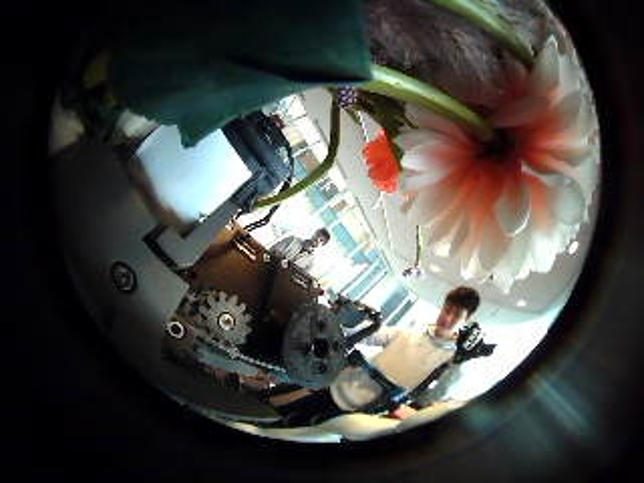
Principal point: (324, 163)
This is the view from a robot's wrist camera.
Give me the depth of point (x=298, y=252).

~1.47 metres

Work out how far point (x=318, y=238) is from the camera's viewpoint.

~1.60 metres

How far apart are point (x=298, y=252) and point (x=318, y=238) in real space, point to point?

~0.27 metres

